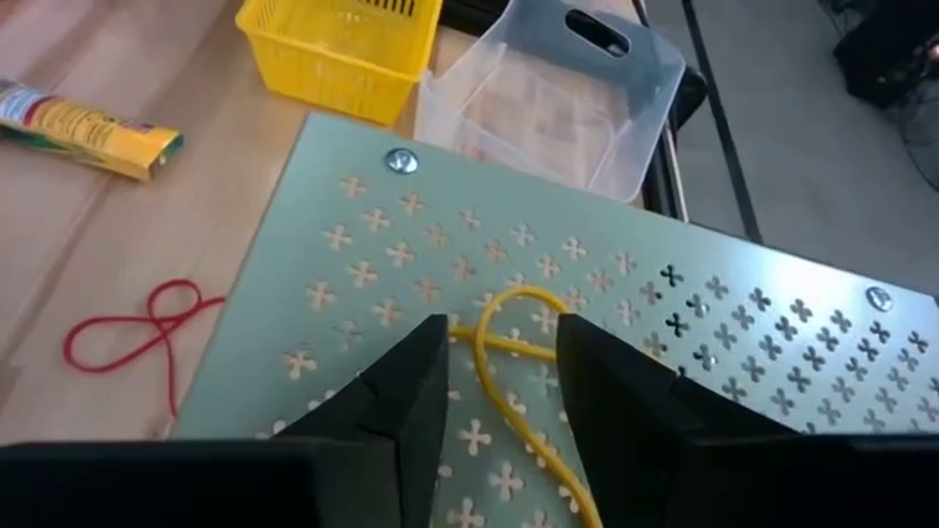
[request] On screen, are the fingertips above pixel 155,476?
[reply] Yes.
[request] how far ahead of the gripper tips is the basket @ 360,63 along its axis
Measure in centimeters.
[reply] That'd be 21.6 cm.
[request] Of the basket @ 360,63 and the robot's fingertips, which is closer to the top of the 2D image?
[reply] The basket @ 360,63 is closer to the top edge than the robot's fingertips.
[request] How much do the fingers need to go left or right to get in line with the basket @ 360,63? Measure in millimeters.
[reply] About 76 mm left.
